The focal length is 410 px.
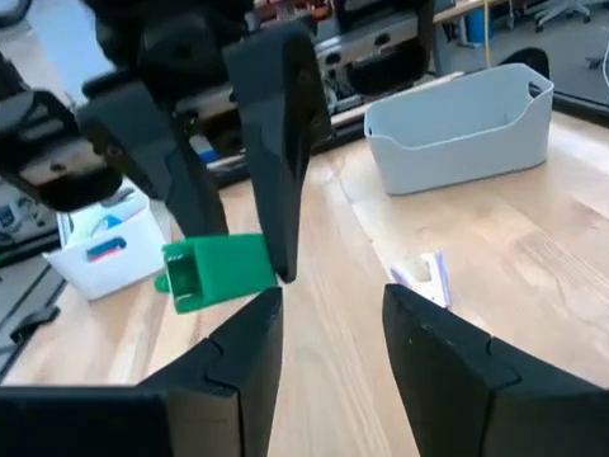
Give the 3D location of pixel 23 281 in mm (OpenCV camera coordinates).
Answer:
(-2000, 374, 2838)

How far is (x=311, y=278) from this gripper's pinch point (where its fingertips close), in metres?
0.30

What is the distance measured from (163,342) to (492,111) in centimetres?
48.6

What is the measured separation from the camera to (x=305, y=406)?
285 mm

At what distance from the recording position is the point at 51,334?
0.47m

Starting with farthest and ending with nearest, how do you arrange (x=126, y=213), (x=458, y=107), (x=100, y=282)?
(x=126, y=213), (x=458, y=107), (x=100, y=282)

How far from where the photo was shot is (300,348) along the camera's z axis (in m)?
0.33

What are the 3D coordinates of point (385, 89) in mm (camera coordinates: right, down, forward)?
(35, -61, 182)

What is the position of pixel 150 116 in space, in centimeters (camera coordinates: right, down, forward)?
(-5.3, -3.8, 13.8)

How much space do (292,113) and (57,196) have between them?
0.374 ft

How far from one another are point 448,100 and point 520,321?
0.34m

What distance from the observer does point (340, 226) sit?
478 millimetres

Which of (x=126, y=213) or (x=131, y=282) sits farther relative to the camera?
(x=126, y=213)

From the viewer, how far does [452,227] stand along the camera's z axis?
1.336 feet

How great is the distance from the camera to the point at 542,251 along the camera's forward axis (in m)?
0.34

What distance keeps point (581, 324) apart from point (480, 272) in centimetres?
8.4

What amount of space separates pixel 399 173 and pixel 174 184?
1.226ft

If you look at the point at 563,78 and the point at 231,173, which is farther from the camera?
the point at 563,78

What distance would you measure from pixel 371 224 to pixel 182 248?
1.223 ft

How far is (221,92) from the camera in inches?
6.25

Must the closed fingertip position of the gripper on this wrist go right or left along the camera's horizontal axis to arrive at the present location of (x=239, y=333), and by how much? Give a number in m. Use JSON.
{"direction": "left", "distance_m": 0.019}

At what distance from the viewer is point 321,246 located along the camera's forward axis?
0.45m

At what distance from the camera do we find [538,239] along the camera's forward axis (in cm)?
35.4

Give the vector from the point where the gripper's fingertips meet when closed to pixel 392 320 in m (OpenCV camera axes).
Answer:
(0.013, 0.002, -0.013)

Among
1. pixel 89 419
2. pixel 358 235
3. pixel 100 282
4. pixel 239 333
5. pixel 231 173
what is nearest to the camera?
pixel 89 419

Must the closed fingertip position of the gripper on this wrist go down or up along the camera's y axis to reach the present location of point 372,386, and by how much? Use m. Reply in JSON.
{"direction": "down", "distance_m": 0.089}

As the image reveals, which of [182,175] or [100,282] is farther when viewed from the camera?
[100,282]
